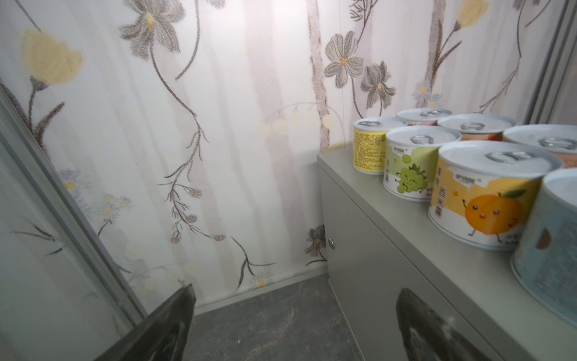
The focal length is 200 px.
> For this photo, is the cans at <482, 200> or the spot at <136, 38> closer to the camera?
The cans at <482, 200>.
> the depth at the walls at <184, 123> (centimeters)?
Around 41.6cm.
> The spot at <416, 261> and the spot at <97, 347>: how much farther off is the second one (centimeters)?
Around 26.0cm.
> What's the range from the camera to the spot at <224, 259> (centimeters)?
Around 55.4cm.
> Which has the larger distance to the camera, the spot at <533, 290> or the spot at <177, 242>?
The spot at <177, 242>.
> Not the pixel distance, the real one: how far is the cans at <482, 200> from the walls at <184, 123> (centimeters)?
Around 46.0cm.
